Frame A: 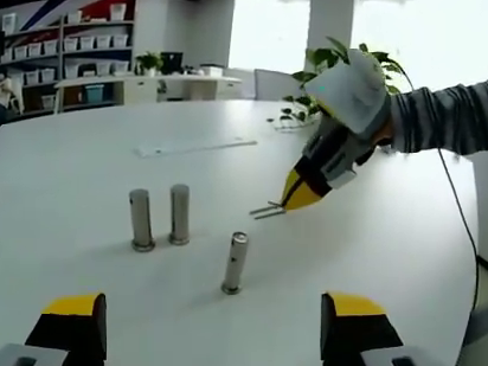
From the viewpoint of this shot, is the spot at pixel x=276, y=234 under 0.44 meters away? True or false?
true
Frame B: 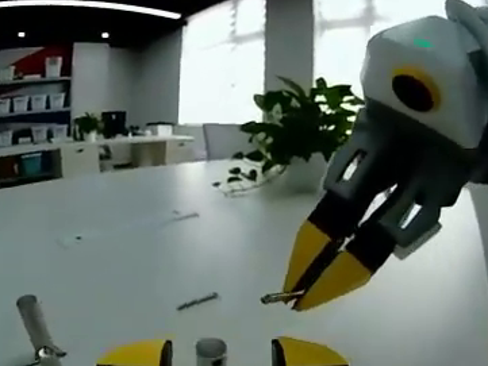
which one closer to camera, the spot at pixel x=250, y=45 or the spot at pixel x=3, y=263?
the spot at pixel x=3, y=263
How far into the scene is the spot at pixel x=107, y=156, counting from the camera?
4.12 meters
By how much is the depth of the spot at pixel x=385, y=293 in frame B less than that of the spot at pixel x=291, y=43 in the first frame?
2.82 meters
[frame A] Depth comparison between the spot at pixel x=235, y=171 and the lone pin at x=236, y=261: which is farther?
the spot at pixel x=235, y=171
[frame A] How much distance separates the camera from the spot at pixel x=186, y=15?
4.86 meters
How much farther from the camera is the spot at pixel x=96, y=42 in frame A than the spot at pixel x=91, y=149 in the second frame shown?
1.13 meters
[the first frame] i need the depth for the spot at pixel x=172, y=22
4.72 meters
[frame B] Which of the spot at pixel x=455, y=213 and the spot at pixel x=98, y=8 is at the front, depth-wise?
the spot at pixel x=455, y=213
